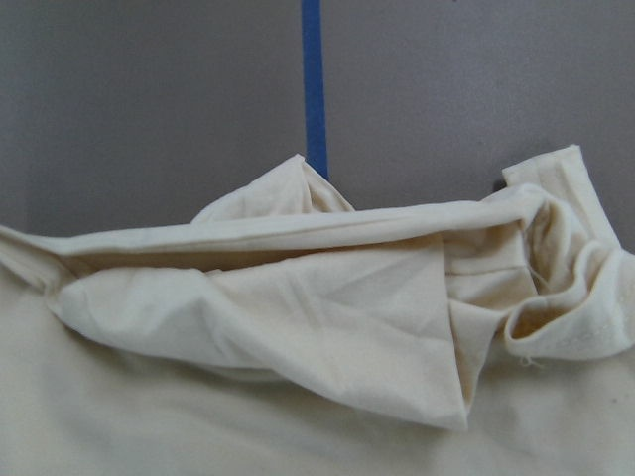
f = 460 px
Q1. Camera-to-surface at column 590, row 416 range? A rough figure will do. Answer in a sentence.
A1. In this image, the depth of the surface at column 590, row 416 is roughly 0.19 metres.

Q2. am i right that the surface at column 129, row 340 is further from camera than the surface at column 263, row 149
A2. no

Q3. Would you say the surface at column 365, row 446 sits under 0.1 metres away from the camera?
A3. no

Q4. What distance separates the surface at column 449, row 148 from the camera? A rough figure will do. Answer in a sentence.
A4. In camera coordinates, the surface at column 449, row 148 has a depth of 0.22 metres.

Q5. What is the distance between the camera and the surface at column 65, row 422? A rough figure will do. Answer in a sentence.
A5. The surface at column 65, row 422 sits 0.21 metres from the camera.

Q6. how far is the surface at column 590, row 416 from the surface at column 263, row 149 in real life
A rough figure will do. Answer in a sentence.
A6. The actual distance between the surface at column 263, row 149 and the surface at column 590, row 416 is close to 0.19 metres.

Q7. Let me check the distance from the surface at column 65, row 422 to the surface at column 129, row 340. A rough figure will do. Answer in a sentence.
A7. The direct distance between the surface at column 65, row 422 and the surface at column 129, row 340 works out to 0.06 metres.

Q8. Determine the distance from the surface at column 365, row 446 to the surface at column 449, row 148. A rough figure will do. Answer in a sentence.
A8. From the surface at column 365, row 446 to the surface at column 449, row 148 it is 0.14 metres.

